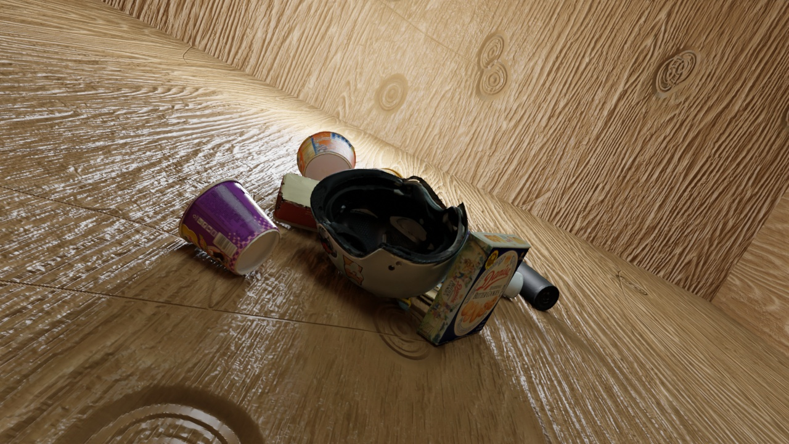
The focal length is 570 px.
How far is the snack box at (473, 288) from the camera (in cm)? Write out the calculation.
Edge pixels: (503, 234), (439, 345)
True size ~ 20.8 cm
Size in the image = sqrt((503 - 439)**2 + (345 - 234)**2) = 128 px
Depth = focal length * true size / size in the image = 570 * 20.8 / 128 = 92.6 cm
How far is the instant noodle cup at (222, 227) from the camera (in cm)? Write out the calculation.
Edge pixels: (195, 198), (269, 256)
True size ~ 13.0 cm
Size in the image = sqrt((269 - 195)**2 + (256 - 198)**2) = 94 px
Depth = focal length * true size / size in the image = 570 * 13.0 / 94 = 78.8 cm
